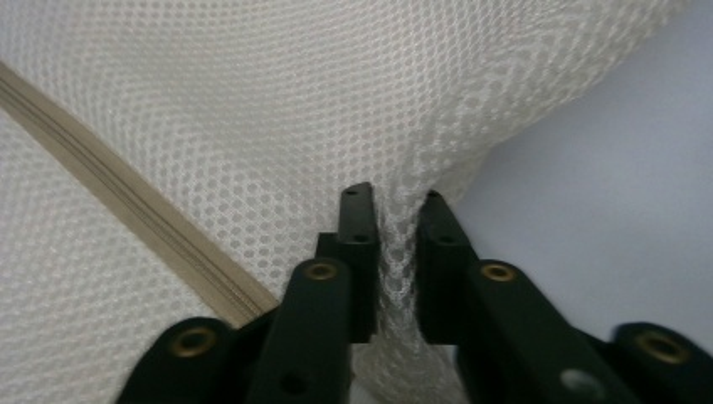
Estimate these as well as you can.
Q: Would you say the surface at (589, 241) sits under 6 cm away from the camera? Reply YES or NO.
A: NO.
Q: Is the surface at (132, 226) farther from the camera than the surface at (337, 287)? Reply YES or NO.
A: YES.
Q: Range to the surface at (343, 281)?
A: ~6.7 cm.
Q: Of the two, the surface at (258, 330) and the surface at (606, 260), which one is farther back?
A: The surface at (606, 260).
Q: Could you estimate how far the surface at (628, 68) is from the camera?
A: ~14.0 cm.
Q: What's the length of the vector from the surface at (132, 226) to the surface at (606, 260)?
A: ~17.7 cm.
